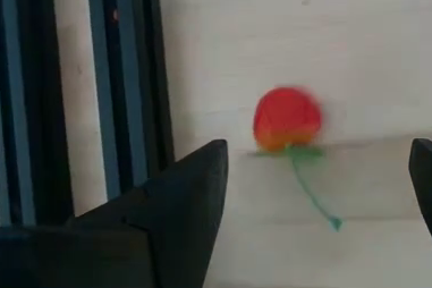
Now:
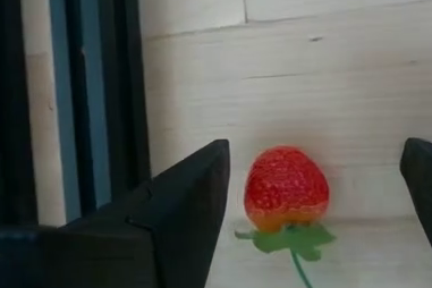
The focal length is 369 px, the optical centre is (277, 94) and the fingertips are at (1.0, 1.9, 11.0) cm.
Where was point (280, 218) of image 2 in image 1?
[283, 137]
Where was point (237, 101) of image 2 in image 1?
[241, 54]
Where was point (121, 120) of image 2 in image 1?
[151, 75]
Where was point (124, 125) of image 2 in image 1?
[153, 79]
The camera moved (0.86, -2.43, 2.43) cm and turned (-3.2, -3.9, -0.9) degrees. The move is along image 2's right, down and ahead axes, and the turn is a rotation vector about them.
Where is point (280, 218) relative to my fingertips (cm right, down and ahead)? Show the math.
In image 1: (283, 137)
Lens distortion: small
Corrected for the turn = (283, 137) rotated by (3.2, 3.9, 0.9) degrees = (308, 117)
Parallax in y = 117 − 218 = -101 px
Pixels from centre = 117 − 94 = 23 px
Depth = (focal length × move down − pixels from centre × move ahead) / parallax = (369 × (-2.43) − 23 × 2.43) / (-101) = (-896.67 − 55.89) / (-101) = -952.56 / (-101) = 9.4 cm
Right of the camera = (x − centre x) × depth / focal length = (280 − 277) × 9.4 / 369 = 0.1 cm
Down from the camera = (y − centre y) × depth / focal length = (218 − 94) × 9.4 / 369 = 3.2 cm
Offset = (right, down, depth) − fingertips = (0.1, 3.2, 9.4) − (1.0, 1.9, 11.0) = (-0.9, 1.3, -1.6) cm
Between the fingers? yes
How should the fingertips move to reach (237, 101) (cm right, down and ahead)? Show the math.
In image 1: (241, 54)
Lens distortion: small
Corrected for the turn = (241, 54) rotated by (3.2, 3.9, 0.9) degrees = (267, 33)
Parallax in y = 33 − 101 = -68 px
Pixels from centre = 33 − 94 = -61 px
Depth = (focal length × move down − pixels from centre × move ahead) / parallax = (369 × (-2.43) − (-61) × 2.43) / (-68) = (-896.67 − (-148.23)) / (-68) = -748.44 / (-68) = 11.0 cm
Right of the camera = (x − centre x) × depth / focal length = (237 − 277) × 11.0 / 369 = -1.2 cm
Down from the camera = (y − centre y) × depth / focal length = (101 − 94) × 11.0 / 369 = 0.2 cm
Offset = (right, down, depth) − fingertips = (-1.2, 0.2, 11.0) − (1.0, 1.9, 11.0) = (-2.2, -1.7, 0.0) cm
Between the fingers? maybe
